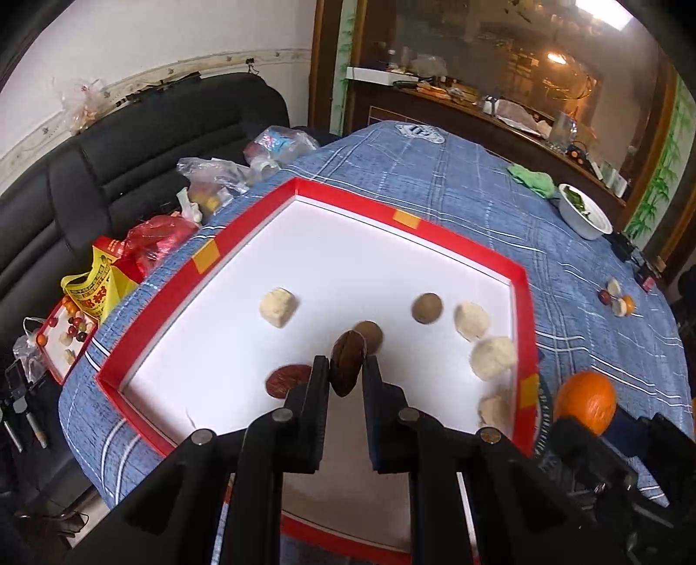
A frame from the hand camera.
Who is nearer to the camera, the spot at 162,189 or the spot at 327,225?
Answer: The spot at 327,225 is closest.
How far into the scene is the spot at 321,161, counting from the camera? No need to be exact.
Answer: Around 13in.
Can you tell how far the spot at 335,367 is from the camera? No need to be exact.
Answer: 5in from the camera.
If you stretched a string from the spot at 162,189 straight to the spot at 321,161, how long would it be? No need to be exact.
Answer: It's about 26in.
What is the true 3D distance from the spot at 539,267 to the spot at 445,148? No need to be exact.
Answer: I'd say 14in.
